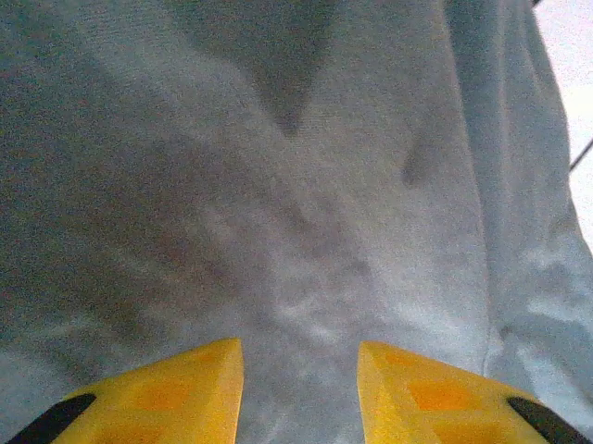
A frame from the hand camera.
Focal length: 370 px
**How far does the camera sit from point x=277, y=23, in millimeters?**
99 mm

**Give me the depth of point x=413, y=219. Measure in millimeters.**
139 mm

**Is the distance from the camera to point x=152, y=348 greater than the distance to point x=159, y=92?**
yes

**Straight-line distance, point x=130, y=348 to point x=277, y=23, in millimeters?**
106 mm

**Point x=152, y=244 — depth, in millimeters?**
109 mm

